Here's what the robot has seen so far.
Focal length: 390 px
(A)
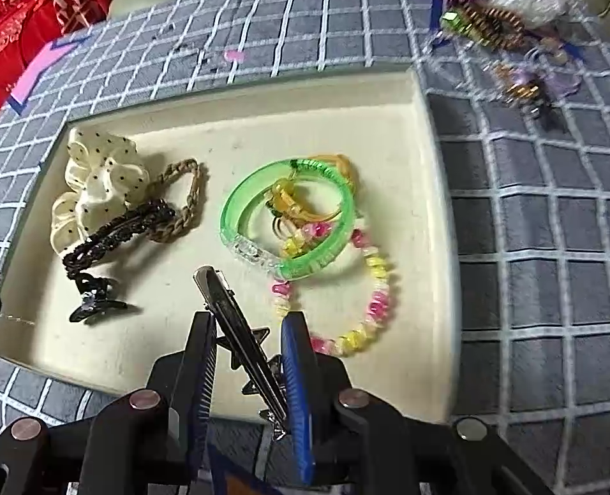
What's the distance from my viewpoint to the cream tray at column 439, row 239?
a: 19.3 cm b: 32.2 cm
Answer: a
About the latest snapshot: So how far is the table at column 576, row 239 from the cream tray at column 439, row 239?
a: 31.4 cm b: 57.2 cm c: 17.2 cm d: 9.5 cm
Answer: d
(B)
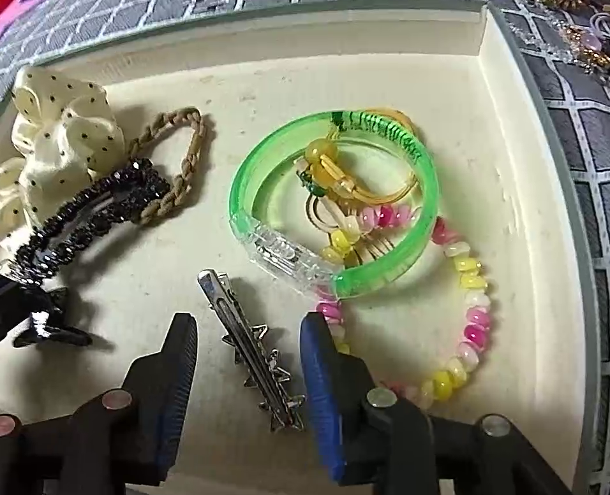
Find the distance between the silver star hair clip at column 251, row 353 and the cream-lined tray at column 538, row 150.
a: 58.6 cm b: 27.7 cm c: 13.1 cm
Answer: c
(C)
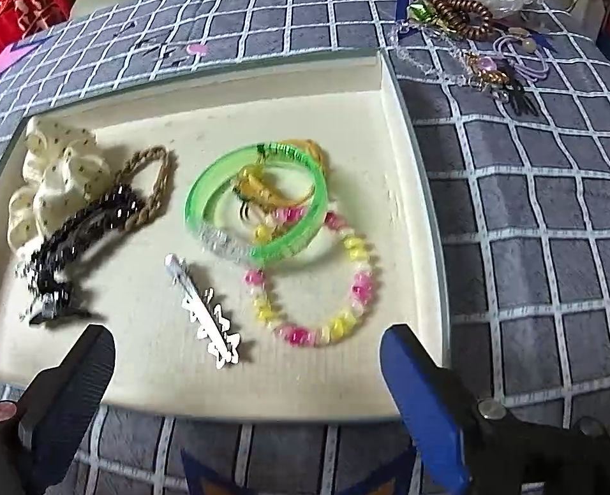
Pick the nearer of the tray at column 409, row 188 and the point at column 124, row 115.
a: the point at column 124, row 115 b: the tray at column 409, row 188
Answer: b
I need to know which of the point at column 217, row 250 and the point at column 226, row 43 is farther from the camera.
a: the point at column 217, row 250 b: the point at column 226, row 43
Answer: b
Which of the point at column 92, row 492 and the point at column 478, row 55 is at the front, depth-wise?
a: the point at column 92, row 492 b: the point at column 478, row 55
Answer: a
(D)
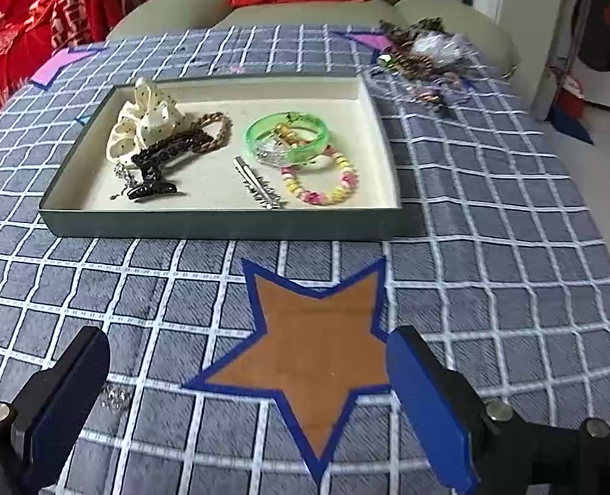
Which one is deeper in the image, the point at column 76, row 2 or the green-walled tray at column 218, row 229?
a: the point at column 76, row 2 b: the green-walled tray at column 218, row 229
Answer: a
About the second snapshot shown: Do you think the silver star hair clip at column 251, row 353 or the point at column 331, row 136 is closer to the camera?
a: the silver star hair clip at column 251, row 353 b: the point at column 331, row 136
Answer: a
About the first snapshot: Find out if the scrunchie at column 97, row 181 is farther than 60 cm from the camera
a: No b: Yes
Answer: a
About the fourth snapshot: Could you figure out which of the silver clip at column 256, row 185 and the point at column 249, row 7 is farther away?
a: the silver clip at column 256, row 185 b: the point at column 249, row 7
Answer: b
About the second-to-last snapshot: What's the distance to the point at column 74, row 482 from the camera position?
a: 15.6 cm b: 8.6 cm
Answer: a
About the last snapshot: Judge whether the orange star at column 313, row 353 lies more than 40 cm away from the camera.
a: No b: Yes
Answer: a
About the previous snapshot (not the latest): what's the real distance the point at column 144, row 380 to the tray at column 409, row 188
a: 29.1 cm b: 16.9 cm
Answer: b
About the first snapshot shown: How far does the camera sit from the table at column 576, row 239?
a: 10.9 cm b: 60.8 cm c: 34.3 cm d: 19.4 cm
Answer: d
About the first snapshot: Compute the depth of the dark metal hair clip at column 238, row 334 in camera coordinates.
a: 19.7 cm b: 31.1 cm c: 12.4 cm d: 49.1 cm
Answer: c
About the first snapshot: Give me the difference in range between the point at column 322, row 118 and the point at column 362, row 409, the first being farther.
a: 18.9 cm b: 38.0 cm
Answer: a
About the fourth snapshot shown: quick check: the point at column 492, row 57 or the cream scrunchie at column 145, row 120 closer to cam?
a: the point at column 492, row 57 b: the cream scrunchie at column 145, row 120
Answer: b
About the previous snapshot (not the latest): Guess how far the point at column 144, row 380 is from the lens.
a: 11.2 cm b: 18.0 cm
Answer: b
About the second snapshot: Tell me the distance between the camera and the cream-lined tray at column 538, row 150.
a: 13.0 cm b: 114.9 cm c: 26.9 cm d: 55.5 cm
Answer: a
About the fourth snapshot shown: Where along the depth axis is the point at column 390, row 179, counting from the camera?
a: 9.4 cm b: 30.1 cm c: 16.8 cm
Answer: b
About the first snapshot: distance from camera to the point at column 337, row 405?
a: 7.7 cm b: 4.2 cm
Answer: a
